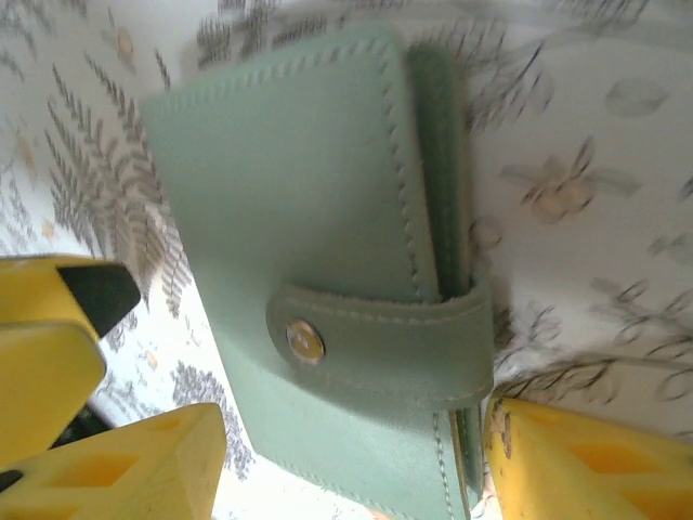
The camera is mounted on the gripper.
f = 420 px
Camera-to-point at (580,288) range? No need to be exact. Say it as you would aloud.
Seven centimetres
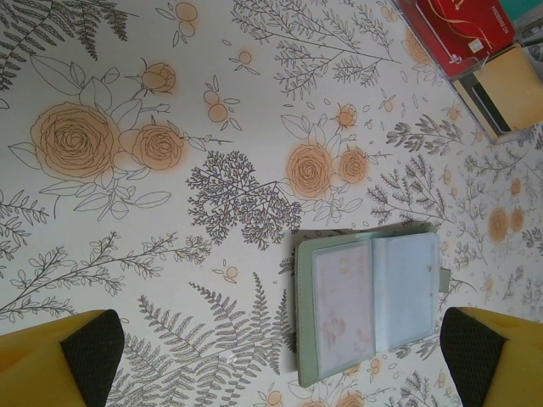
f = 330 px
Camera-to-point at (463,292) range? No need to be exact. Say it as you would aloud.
Thirty-four centimetres
